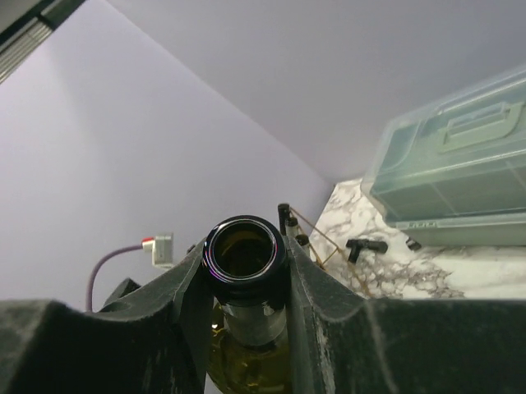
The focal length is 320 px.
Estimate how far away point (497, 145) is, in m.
0.42
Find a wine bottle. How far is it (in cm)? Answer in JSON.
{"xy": [245, 263], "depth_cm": 14.4}
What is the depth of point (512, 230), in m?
0.48
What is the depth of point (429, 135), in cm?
53.9
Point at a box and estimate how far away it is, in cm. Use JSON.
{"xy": [448, 170], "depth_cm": 46.5}
